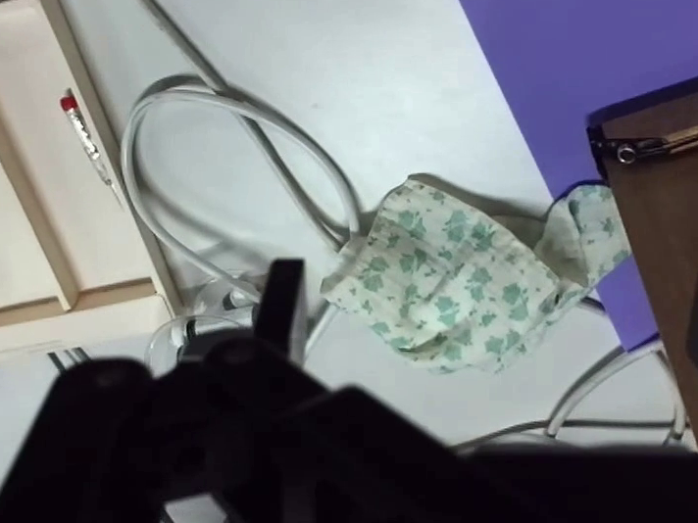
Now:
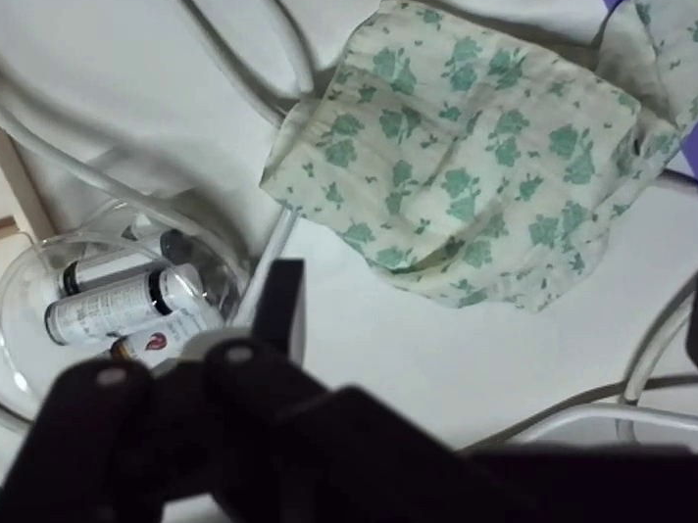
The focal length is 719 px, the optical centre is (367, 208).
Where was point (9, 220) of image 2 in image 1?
[146, 280]
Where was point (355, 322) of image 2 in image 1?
[372, 365]
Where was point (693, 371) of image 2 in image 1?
[595, 418]
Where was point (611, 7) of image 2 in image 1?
[554, 200]
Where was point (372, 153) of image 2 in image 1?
[393, 282]
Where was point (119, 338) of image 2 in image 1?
hidden
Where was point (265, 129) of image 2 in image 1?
[323, 243]
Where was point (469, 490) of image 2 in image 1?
on the gripper
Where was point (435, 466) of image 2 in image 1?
on the gripper
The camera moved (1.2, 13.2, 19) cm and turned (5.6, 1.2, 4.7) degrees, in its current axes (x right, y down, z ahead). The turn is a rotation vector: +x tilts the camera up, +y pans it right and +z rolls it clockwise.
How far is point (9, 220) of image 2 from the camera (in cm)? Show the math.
In image 1: (146, 280)
Lens distortion: small
Corrected for the turn = (146, 280) rotated by (-5.6, -1.2, -4.7) degrees = (135, 372)
Shift in y = 372 − 220 = 152 px
Pixels from centre = 372 − 208 = 164 px
Depth = (focal length × move down − pixels from centre × move ahead) ÷ shift = (719 × 13.2 − 164 × 19) ÷ 152 = (9490.8 − 3116) ÷ 152 = 6374.8 ÷ 152 = 41.9 cm
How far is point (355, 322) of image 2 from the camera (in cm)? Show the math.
In image 1: (372, 365)
Lens distortion: small
Corrected for the turn = (372, 365) rotated by (-5.6, -1.2, -4.7) degrees = (373, 440)
Shift in y = 440 − 322 = 118 px
Pixels from centre = 440 − 208 = 232 px
Depth = (focal length × move down − pixels from centre × move ahead) ÷ shift = (719 × 13.2 − 232 × 19) ÷ 118 = (9490.8 − 4408) ÷ 118 = 5082.8 ÷ 118 = 43.1 cm
